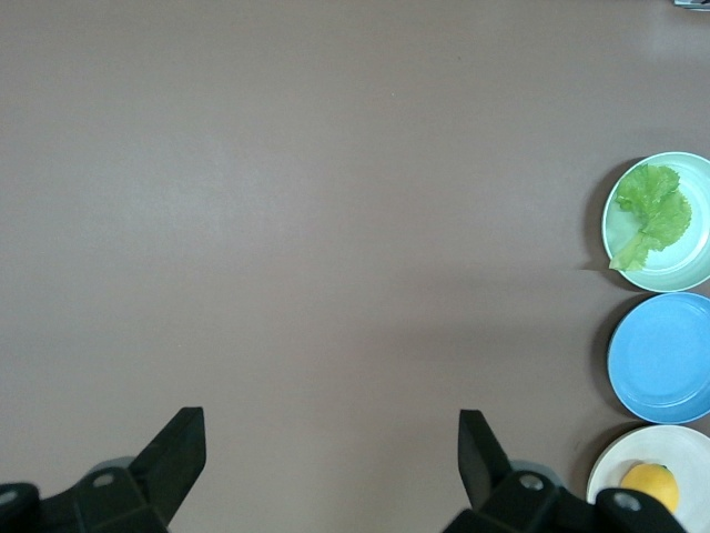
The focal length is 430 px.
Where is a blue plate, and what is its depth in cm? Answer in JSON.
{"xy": [659, 347], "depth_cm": 63.9}
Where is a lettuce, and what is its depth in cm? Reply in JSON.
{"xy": [647, 193], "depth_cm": 60.4}
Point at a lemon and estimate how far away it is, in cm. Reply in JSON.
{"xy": [649, 478], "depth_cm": 62.4}
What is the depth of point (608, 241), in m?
0.622
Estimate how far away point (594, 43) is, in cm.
60.5
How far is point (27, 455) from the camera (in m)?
0.636
